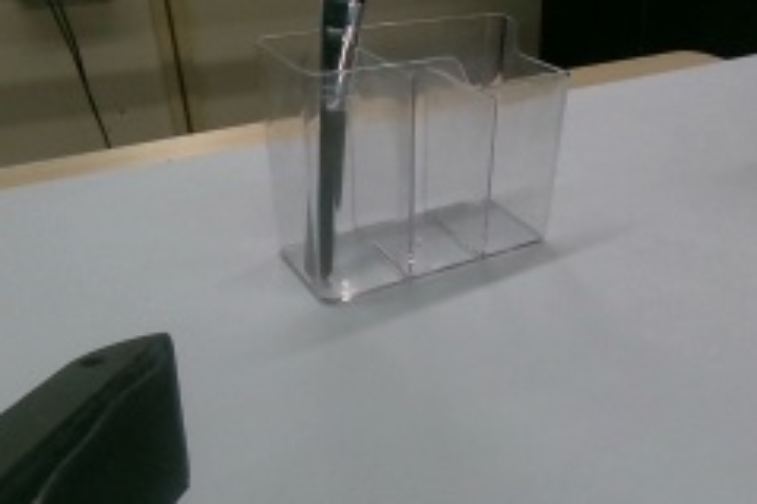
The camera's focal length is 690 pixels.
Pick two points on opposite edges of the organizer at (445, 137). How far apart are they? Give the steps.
Real size ≈ 11.5 cm
Edges: (408, 25), (432, 271)
Size in pixels = sqrt((432 - 408)^2 + (271 - 25)^2) = 247 px
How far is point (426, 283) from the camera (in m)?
0.319
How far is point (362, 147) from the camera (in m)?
0.266
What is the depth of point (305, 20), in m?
1.548
